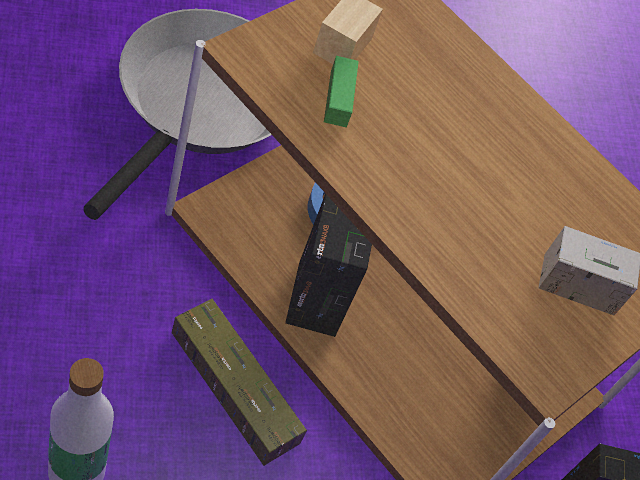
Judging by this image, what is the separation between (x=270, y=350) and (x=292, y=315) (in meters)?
0.05

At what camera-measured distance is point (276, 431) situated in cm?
123.2

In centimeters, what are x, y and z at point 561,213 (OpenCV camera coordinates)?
(24.4, -2.7, 113.6)

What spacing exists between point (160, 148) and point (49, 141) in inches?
5.75

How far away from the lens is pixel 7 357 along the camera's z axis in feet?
4.11

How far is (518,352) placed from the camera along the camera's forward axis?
103.3cm

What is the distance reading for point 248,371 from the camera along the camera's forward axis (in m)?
1.26

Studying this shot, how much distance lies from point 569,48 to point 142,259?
77.3 cm

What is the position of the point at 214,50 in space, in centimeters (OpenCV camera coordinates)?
(-10.8, -19.5, 115.5)

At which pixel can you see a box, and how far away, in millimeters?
(328, 272), 1231 millimeters

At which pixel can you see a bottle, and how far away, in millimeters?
[80, 426], 1057 millimeters

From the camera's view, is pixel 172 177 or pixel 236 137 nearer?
pixel 172 177

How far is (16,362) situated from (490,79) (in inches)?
23.95

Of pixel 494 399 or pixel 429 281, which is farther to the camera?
pixel 494 399

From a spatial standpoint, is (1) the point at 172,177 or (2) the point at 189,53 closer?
(1) the point at 172,177

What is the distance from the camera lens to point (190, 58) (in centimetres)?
154.8

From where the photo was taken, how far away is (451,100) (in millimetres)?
1189

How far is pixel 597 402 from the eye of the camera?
136.8cm

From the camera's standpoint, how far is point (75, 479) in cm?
114.3
